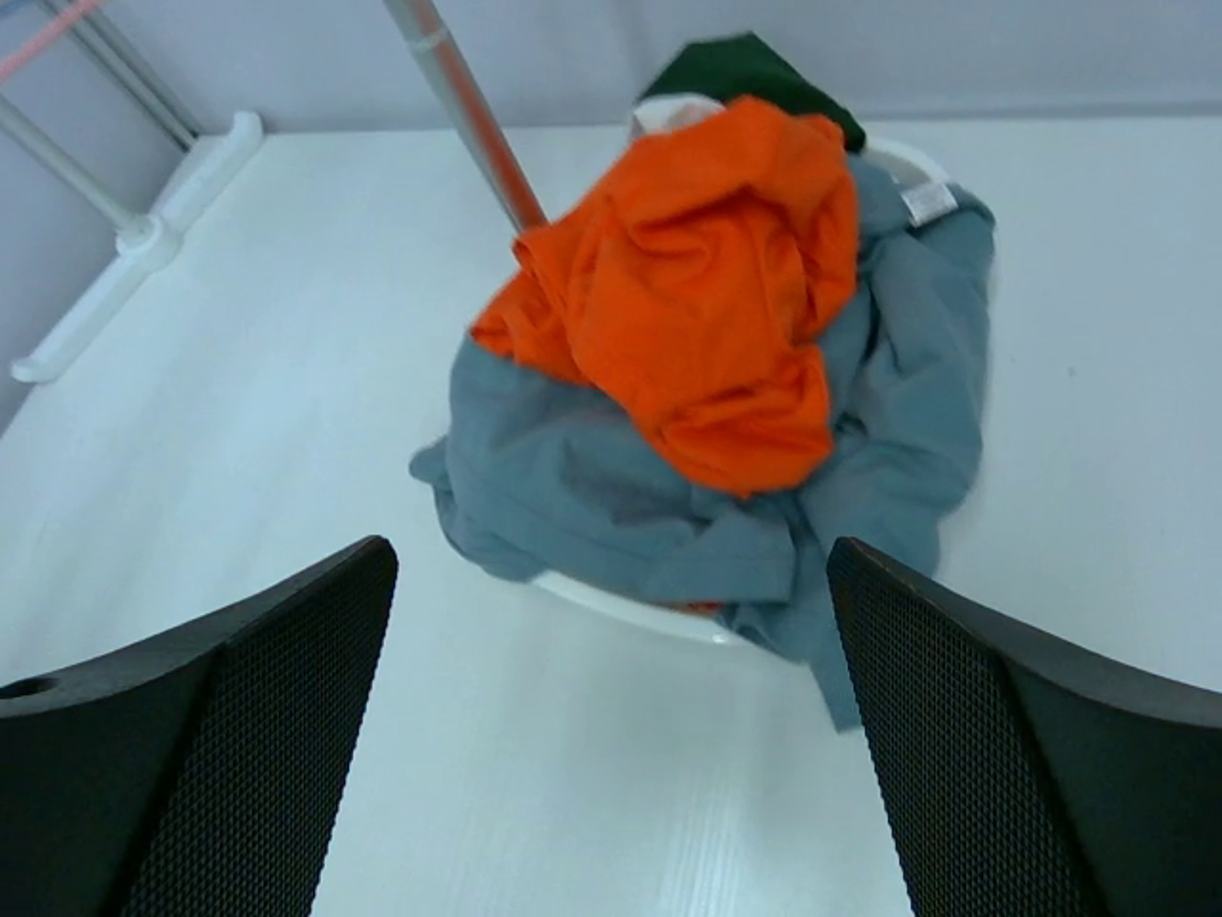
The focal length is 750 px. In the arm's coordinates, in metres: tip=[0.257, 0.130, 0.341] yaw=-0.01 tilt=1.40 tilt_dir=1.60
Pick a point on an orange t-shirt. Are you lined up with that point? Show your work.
Orange t-shirt: at (684, 287)
Where the gripper would land, going straight down: (772, 755)
Gap right in the picture ~ -0.006 m
Gap up in the picture ~ 0.196 m
Picture right, in the arm's axes = (cos(yaw), sin(yaw)) = (cos(-0.01), sin(-0.01)) = (1.000, -0.010)
Picture up, in the arm's axes = (-sin(yaw), cos(yaw)) = (0.010, 1.000)
Move = gap right * picture right + gap up * picture up = -0.006 * (1.000, -0.010) + 0.196 * (0.010, 1.000) = (-0.004, 0.196) m
Goal = tip + move = (0.257, 0.130) + (-0.004, 0.196) = (0.253, 0.326) m
Length of the move = sqrt((-0.004)**2 + 0.196**2) = 0.196 m
Lined up (within 0.02 m)? 0.196 >= 0.02, so no
